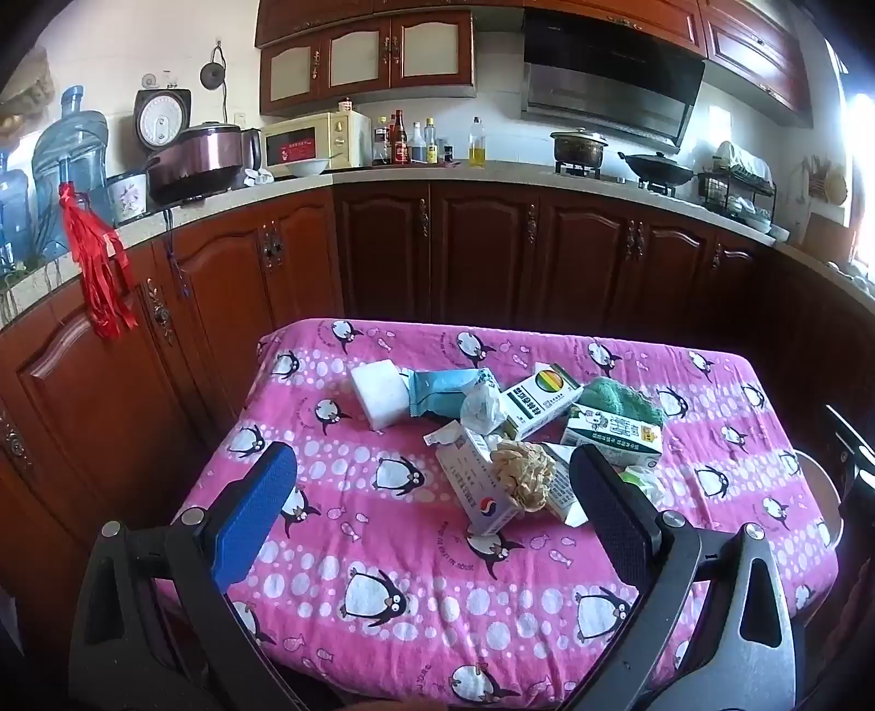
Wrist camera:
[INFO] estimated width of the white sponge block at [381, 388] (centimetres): 6
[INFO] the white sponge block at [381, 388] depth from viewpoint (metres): 0.41
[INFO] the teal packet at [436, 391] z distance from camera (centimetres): 39
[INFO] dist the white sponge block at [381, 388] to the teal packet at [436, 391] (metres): 0.07
